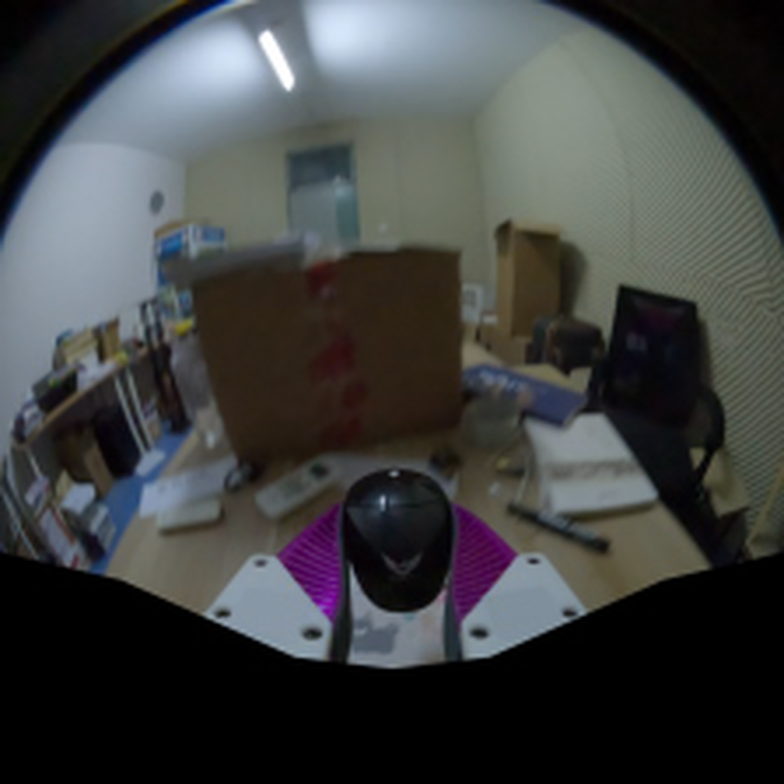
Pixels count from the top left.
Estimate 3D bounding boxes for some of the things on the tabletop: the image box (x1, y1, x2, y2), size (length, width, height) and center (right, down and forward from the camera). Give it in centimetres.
black pen: [508, 504, 609, 553]; [14.2, 2.1, 1.6]; [20.0, 16.3, 29.9] cm

